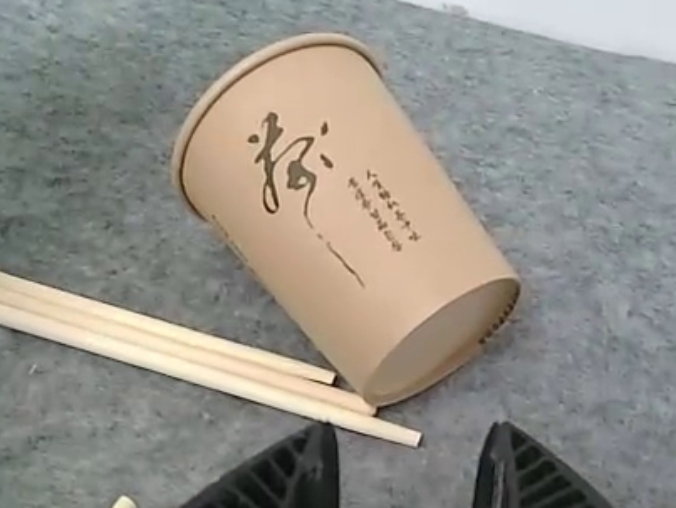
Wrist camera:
[INFO] range delta the spot at pixel (306, 61) minus the spot at pixel (203, 505) (centimeters): 10.1
[INFO] the tipped paper cup seen at (348, 212) camera range (centimeters): 19.3
[INFO] the spot at pixel (354, 104) depth (centimeters): 20.4
[INFO] the spot at pixel (312, 123) depth from viewpoint (centimeters): 19.9
